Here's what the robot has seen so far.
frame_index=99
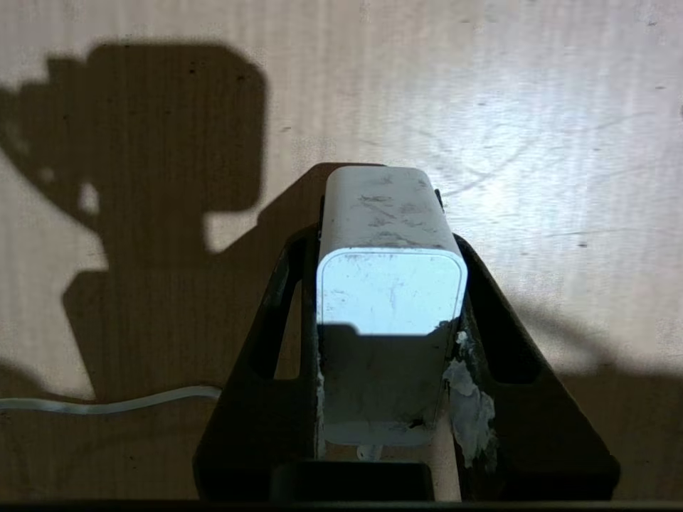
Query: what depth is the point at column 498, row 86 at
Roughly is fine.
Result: About 13 centimeters.
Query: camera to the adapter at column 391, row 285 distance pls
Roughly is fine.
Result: About 9 centimeters.
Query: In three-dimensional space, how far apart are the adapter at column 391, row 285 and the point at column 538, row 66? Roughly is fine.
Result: About 8 centimeters.
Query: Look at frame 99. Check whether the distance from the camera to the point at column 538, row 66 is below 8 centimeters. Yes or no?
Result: No.
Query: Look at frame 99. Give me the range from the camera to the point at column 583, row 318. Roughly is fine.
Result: About 15 centimeters.
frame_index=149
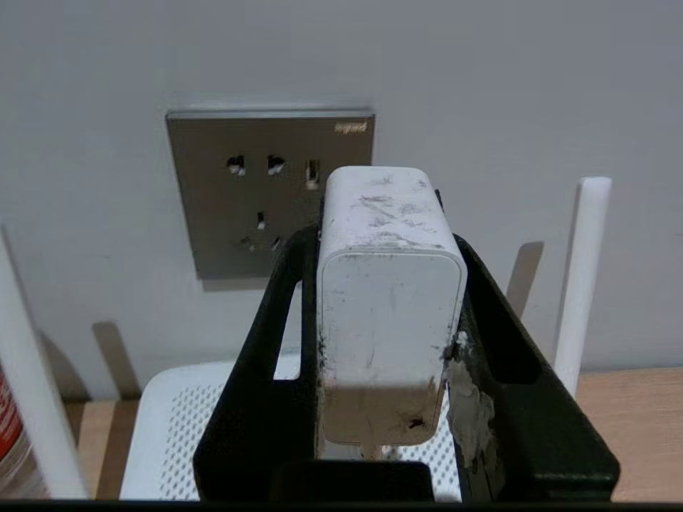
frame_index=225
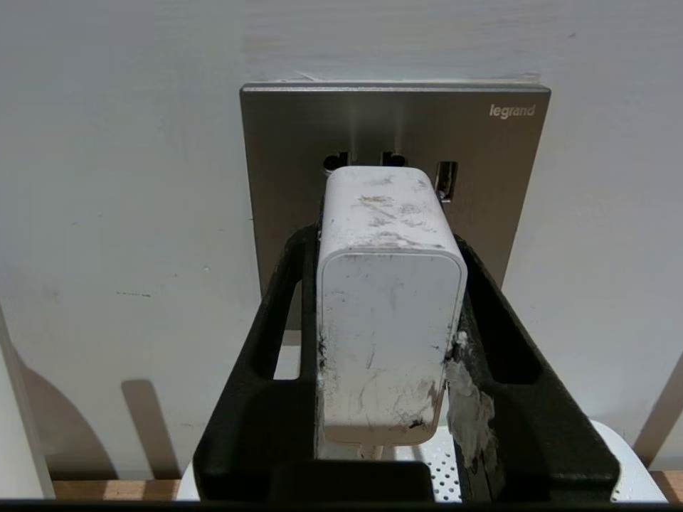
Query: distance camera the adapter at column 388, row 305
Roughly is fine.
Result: About 10 centimeters.
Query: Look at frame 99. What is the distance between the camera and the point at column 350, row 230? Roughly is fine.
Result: About 9 centimeters.
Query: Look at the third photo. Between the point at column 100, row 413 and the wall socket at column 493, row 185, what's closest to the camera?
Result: The wall socket at column 493, row 185.
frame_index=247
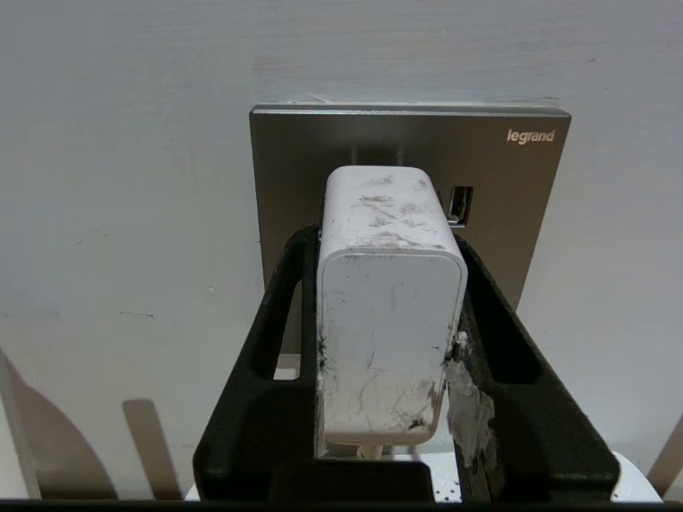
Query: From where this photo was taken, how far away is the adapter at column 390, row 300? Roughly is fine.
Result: About 9 centimeters.
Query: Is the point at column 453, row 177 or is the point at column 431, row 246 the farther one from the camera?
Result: The point at column 453, row 177.
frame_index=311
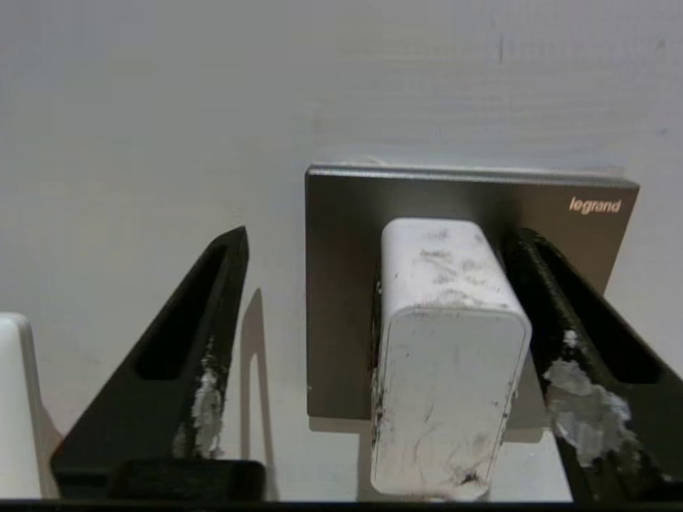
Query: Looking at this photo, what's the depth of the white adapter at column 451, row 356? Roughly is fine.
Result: About 9 centimeters.
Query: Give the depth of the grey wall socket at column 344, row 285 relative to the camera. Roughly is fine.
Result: About 14 centimeters.
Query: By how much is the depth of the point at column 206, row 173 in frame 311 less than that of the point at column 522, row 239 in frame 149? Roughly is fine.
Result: 14 centimeters.
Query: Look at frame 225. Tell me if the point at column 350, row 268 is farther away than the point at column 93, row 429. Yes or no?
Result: No.
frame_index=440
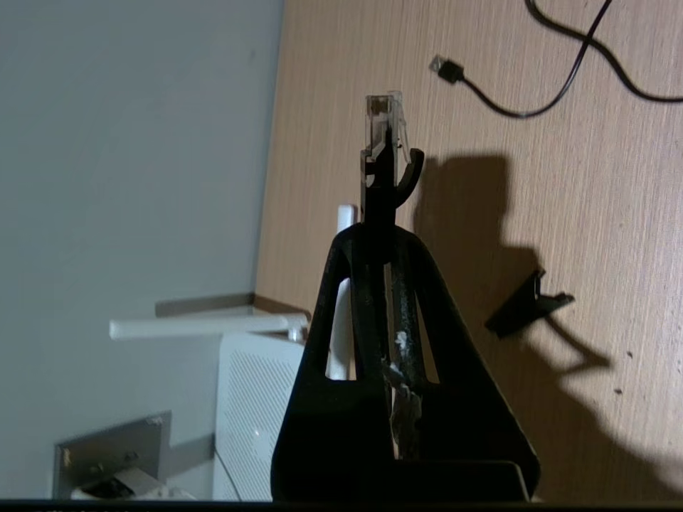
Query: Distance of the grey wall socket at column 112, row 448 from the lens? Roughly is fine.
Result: About 38 centimeters.
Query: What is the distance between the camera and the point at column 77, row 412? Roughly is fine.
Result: About 36 centimeters.
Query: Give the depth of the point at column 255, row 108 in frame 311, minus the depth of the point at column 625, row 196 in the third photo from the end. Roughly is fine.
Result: -3 centimeters.
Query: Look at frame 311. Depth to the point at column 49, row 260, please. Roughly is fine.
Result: About 15 centimeters.
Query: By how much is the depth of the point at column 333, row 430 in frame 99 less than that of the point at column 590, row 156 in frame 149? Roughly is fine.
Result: 14 centimeters.
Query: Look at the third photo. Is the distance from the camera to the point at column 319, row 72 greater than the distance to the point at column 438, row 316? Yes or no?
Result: Yes.
